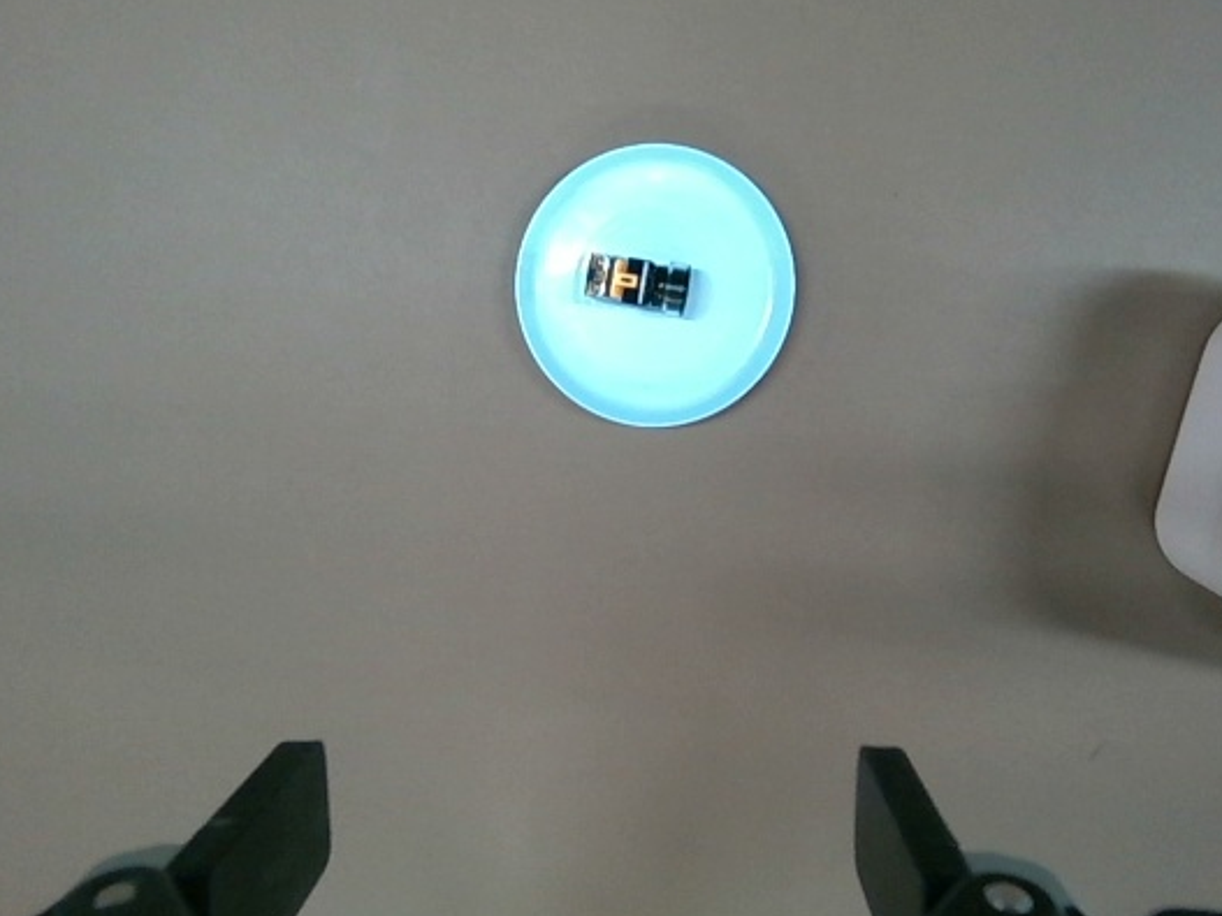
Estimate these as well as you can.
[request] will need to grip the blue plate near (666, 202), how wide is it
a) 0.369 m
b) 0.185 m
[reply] b) 0.185 m
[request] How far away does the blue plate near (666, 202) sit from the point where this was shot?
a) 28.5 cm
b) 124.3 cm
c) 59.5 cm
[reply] c) 59.5 cm
